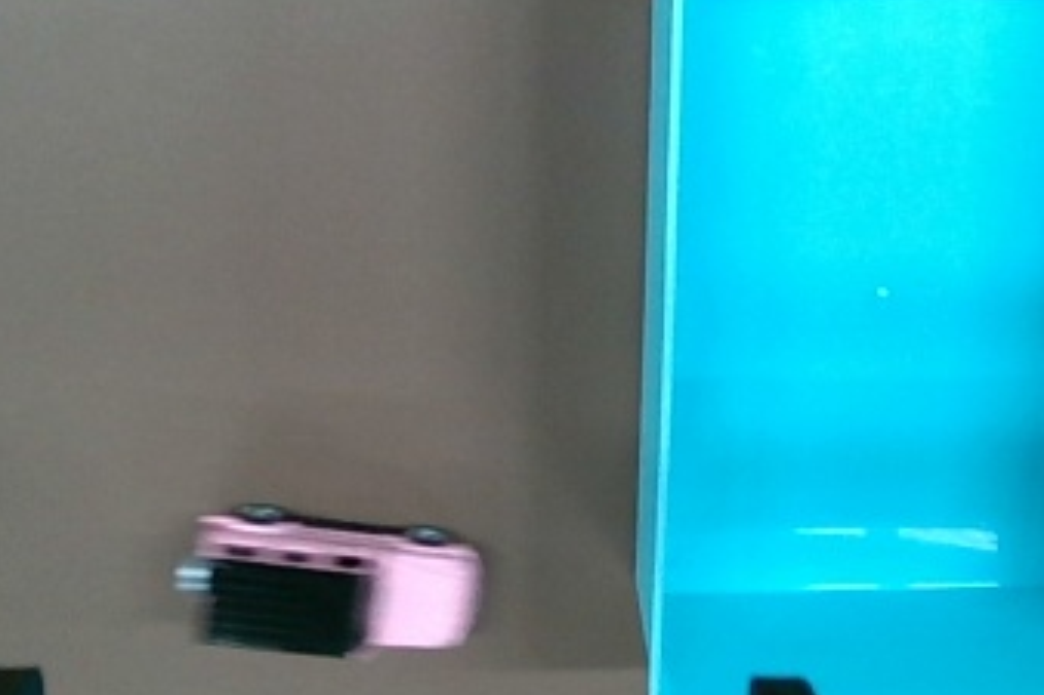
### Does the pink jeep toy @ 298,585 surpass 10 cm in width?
Nope.

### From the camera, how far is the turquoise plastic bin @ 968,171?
54.9 cm from the camera.

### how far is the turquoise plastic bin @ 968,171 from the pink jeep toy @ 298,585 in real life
36.5 cm or so.

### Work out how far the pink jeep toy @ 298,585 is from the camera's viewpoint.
About 55.7 cm.

